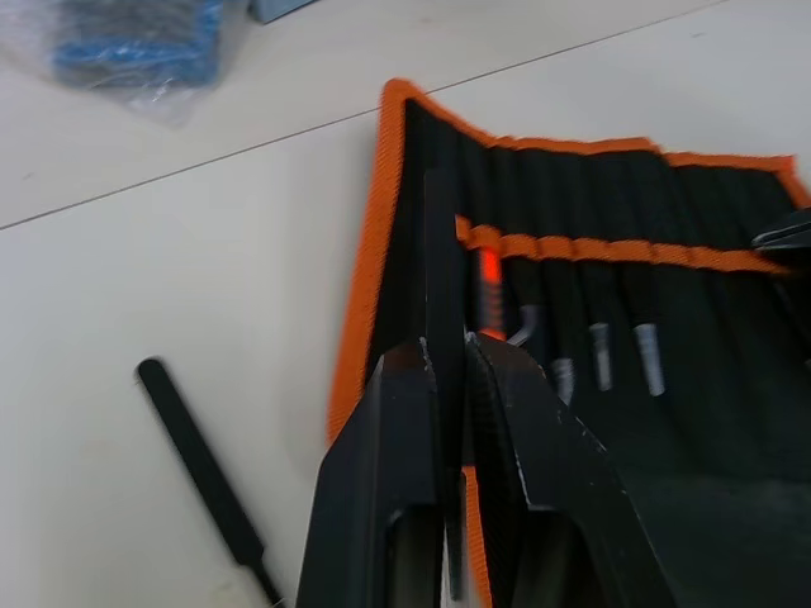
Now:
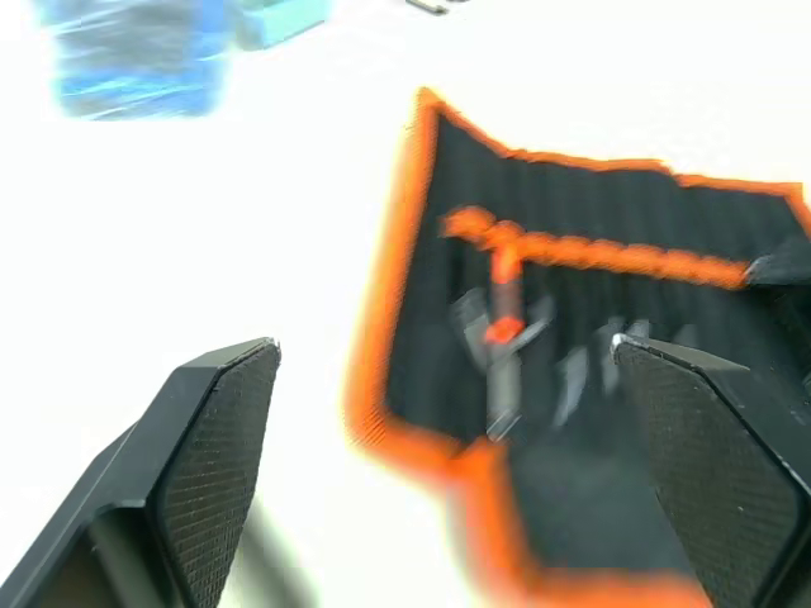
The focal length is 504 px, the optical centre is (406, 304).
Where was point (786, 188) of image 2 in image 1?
[777, 162]
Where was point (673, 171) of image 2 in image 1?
[663, 150]
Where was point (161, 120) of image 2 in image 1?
[157, 94]
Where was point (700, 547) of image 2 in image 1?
on the gripper
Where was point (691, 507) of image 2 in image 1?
on the gripper
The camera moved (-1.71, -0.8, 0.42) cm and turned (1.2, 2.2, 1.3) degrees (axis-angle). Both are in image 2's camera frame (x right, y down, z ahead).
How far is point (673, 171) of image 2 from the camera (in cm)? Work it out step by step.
In image 1: (663, 150)
Lens distortion: small
With the camera's turn undone = (663, 150) rotated by (-1.2, -2.2, -1.3) degrees = (634, 159)
Shift in x = 634 − 673 = -39 px
Pixels from centre = 634 − 406 = 228 px
Depth = (focal length × move right − pixels from centre × move ahead) ÷ shift = (504 × (-1.71) − 228 × 0.42) ÷ (-39) = (-861.84 − 95.76) ÷ (-39) = -957.6 ÷ (-39) = 24.6 cm
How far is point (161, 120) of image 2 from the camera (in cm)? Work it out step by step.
In image 1: (157, 94)
Lens distortion: small
With the camera's turn undone = (157, 94) rotated by (-1.2, -2.2, -1.3) degrees = (130, 108)
Shift in x = 130 − 161 = -31 px
Pixels from centre = 130 − 406 = -276 px
Depth = (focal length × move right − pixels from centre × move ahead) ÷ shift = (504 × (-1.71) − (-276) × 0.42) ÷ (-31) = (-861.84 − (-115.92)) ÷ (-31) = -745.92 ÷ (-31) = 24.1 cm
